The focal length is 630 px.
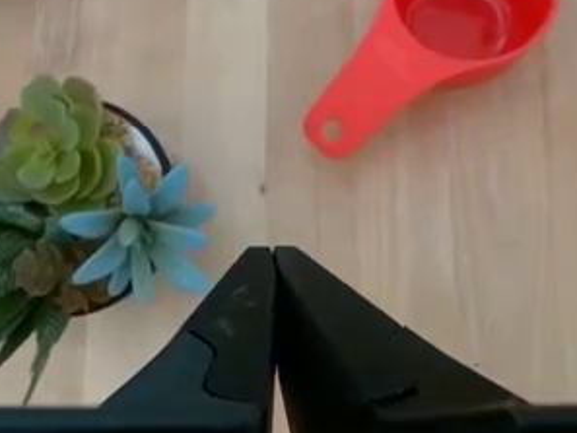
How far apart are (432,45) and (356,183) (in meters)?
0.08

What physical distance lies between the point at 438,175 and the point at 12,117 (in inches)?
8.25

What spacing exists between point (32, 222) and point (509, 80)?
24.6 centimetres

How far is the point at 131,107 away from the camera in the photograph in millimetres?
346

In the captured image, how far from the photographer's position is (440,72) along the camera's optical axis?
29.0cm

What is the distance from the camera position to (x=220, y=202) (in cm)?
33.5

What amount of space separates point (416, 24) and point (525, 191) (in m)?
0.10

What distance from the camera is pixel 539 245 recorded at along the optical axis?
321 millimetres

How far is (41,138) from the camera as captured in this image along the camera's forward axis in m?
0.26

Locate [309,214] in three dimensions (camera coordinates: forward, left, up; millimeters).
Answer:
(331, -10, 2)

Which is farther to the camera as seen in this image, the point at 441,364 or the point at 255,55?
the point at 255,55

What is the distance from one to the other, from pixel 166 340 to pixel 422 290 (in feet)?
0.43

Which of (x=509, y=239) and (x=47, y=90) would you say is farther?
(x=509, y=239)

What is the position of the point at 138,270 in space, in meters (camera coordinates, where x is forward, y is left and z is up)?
(0.244, 0.059, -0.021)

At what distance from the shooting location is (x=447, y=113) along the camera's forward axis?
0.33 metres

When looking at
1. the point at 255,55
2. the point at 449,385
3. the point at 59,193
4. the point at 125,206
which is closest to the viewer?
the point at 449,385

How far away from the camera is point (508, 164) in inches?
12.90

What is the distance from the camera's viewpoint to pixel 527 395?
31.2 centimetres

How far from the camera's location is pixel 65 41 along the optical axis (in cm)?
35.4

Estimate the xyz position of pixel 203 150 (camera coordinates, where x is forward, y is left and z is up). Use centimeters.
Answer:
(33.9, 4.7, 3.6)

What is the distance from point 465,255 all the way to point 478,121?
2.73 inches

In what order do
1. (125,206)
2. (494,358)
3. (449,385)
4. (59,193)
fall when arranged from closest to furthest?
(449,385) < (125,206) < (59,193) < (494,358)

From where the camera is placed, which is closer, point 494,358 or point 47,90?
point 47,90
